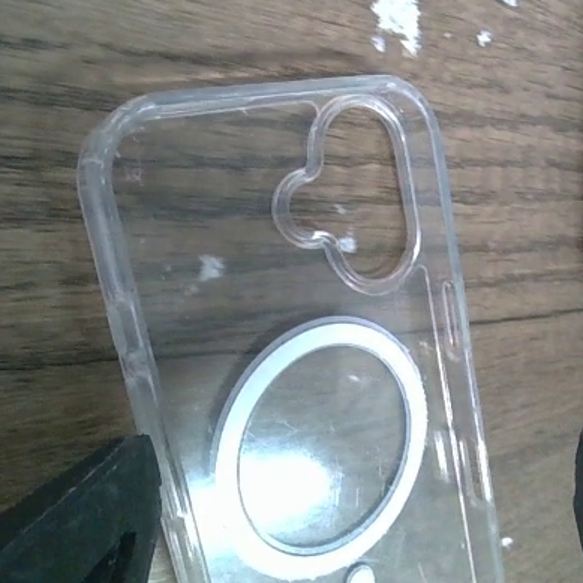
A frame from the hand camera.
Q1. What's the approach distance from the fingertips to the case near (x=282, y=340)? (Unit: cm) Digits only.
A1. 3.2

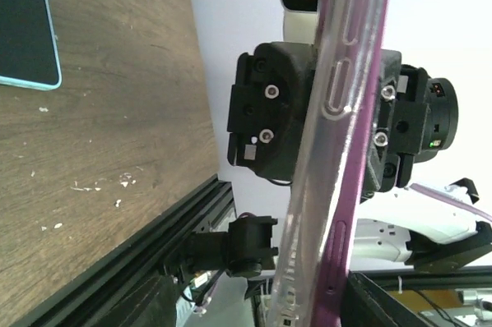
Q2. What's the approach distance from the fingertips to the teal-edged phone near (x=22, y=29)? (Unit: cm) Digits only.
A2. 21.3

